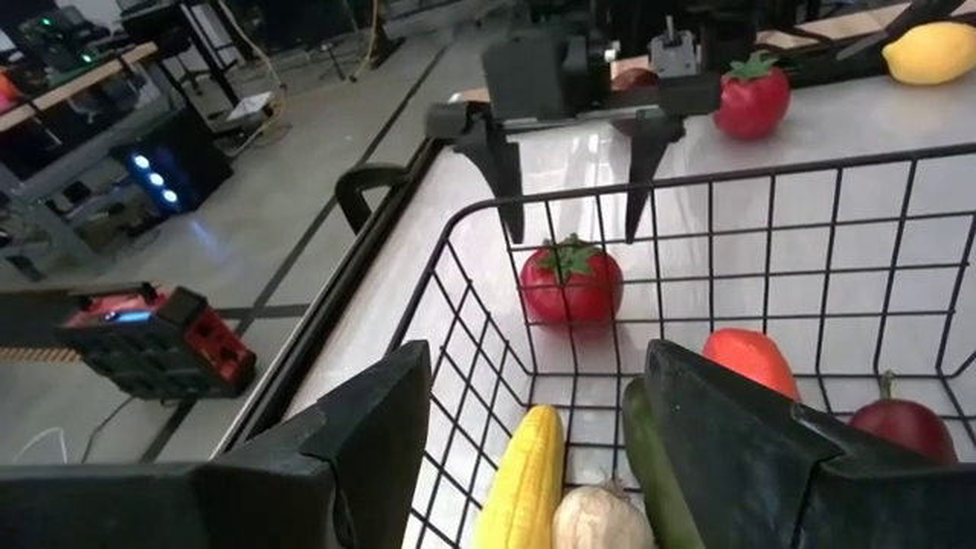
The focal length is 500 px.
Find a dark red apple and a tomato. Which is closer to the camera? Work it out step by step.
Dark red apple: pixel (895, 420), depth: about 21.9 cm
Tomato: pixel (751, 113), depth: about 44.9 cm
Comparison: 21.9 < 44.9
Closer: dark red apple
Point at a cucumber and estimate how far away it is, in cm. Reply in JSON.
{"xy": [668, 516], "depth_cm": 22.5}
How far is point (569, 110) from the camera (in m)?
0.258
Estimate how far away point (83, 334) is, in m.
1.550
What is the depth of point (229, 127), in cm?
356.5
